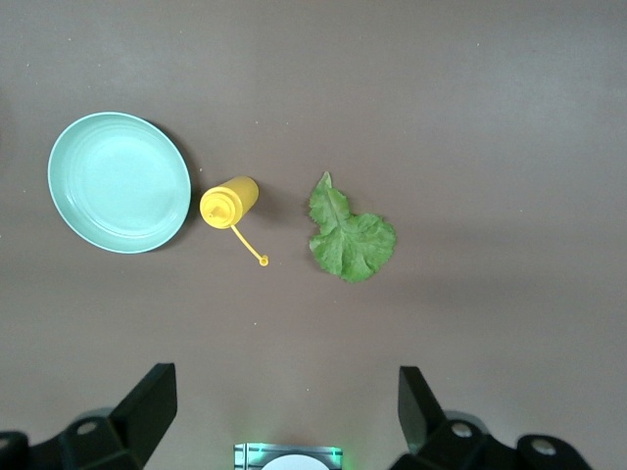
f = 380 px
Would a person carrying the yellow squeeze bottle over to the green lettuce leaf have to move it toward the right or the left side of the photo?
right
what move in the camera's directions, left/right, up/down and forward/back, gets the yellow squeeze bottle at x=227, y=201 to where the mint-green plate at x=119, y=176 is? (Unit: cm)
left: 19.0 cm, up: 4.9 cm, forward: 13.7 cm
From this view, does the mint-green plate at x=119, y=176 appear narrower than 9 cm? Yes or no?
no
